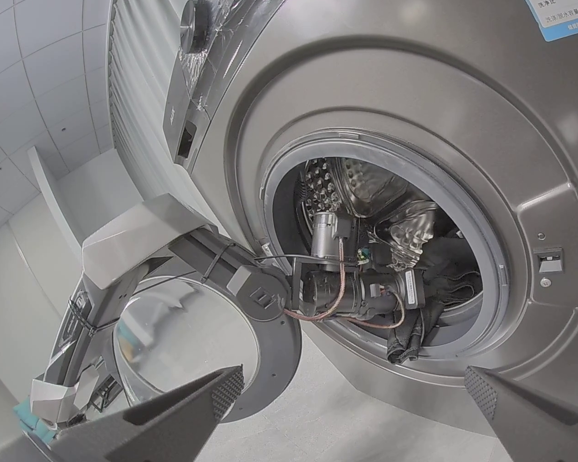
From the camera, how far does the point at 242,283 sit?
24.5 cm

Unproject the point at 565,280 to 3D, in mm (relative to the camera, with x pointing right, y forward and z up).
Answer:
(194, 94, -33)

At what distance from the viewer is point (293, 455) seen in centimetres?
52.2

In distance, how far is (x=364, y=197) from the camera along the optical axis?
585 mm

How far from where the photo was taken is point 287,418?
66.9 cm

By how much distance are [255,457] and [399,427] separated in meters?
0.486

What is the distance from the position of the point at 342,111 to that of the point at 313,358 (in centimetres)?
91.0

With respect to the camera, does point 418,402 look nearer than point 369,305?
No

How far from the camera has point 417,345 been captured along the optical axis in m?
0.260

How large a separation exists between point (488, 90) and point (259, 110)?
209mm

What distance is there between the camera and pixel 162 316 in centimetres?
41.7

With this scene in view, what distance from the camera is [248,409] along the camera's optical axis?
1.490 ft

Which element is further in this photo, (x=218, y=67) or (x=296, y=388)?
(x=296, y=388)

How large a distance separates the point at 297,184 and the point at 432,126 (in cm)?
21.7

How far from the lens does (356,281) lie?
0.258 m

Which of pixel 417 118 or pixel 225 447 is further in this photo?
pixel 225 447

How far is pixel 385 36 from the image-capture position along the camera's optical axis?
0.113 metres

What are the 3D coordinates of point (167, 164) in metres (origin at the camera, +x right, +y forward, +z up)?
(-1.120, 2.092, 0.598)

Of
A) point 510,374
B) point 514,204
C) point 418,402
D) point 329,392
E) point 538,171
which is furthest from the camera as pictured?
point 329,392

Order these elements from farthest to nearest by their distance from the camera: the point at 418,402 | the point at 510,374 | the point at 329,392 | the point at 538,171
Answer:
1. the point at 329,392
2. the point at 418,402
3. the point at 510,374
4. the point at 538,171

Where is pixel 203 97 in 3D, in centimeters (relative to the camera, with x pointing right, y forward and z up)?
(-11.1, 27.7, 16.4)

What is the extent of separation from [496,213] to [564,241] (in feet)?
0.173

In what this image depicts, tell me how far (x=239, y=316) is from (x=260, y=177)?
0.830 ft
